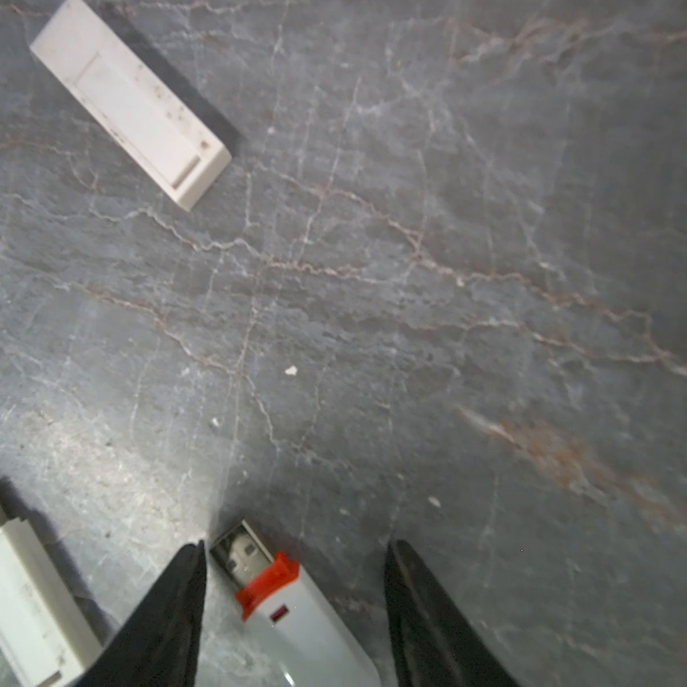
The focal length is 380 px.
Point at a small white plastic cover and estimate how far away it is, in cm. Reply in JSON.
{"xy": [105, 75], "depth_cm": 9.6}
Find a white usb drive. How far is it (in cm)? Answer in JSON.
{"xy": [17, 590], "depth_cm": 10.1}
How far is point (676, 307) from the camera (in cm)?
8.9
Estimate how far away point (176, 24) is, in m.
0.102
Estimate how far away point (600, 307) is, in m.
0.090
